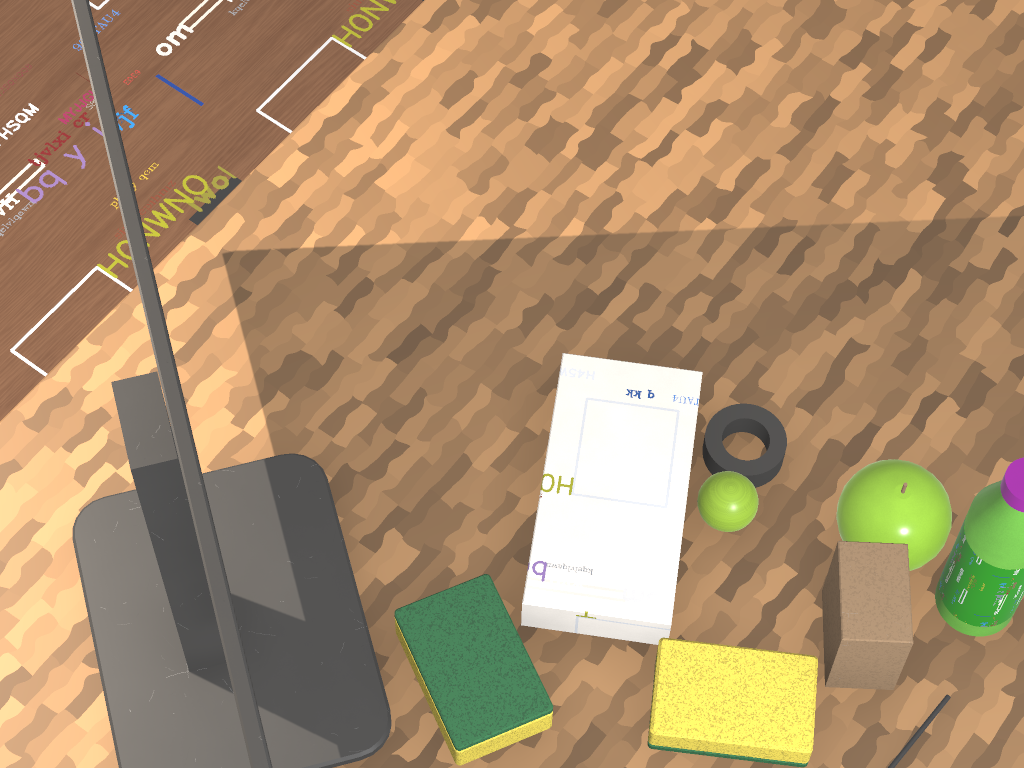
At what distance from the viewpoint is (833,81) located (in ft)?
5.358

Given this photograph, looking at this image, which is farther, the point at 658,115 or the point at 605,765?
the point at 658,115

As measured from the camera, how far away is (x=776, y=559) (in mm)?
1433

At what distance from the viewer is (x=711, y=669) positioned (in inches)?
53.70

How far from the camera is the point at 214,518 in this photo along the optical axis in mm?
1432

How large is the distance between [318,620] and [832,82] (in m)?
0.572

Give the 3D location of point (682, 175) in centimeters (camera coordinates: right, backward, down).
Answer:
(12.3, -158.8, -15.1)

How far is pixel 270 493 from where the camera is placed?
1.442 m

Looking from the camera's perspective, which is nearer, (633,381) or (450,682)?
(450,682)

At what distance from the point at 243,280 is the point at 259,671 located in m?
0.301

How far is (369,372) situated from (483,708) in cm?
27.2

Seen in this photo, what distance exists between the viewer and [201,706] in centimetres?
136.6

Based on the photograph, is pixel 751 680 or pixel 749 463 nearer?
pixel 751 680

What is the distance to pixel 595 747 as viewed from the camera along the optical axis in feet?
4.483

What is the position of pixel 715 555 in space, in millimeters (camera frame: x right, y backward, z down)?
(133, -1434, 112)

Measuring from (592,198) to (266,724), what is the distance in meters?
0.458

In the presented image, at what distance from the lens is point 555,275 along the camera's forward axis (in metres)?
1.543
